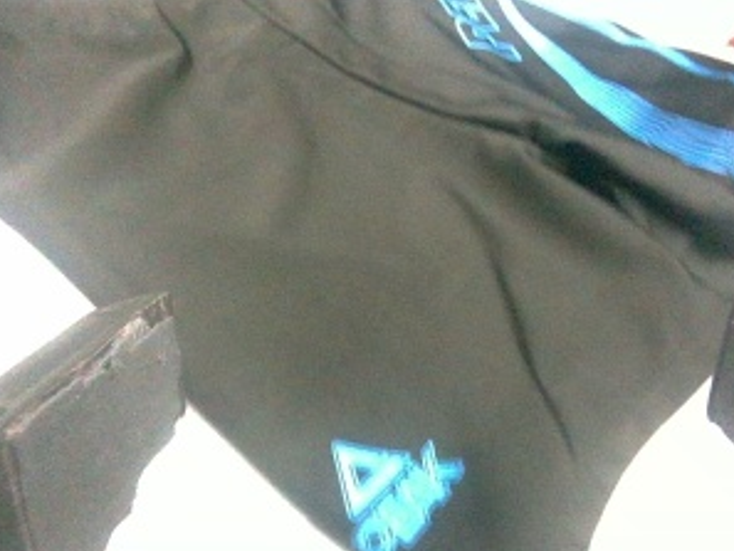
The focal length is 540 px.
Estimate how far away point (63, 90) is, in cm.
21.3
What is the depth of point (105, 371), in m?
0.068
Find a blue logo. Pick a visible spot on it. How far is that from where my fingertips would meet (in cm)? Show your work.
Where the fingertips would meet: pixel (443, 304), depth ≈ 11.2 cm
Blue logo: pixel (394, 487), depth ≈ 14.5 cm
Forward = object depth - fingertip depth = 14.5 - 11.2 = 3.3 cm
Right of the fingertips ≈ -1.0 cm
Down from the fingertips ≈ 5.0 cm
Distance = √(forward² + right² + down²) = √(3.3² + (-1.0)² + 5.0²) = 6.1 cm
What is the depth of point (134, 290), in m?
0.166
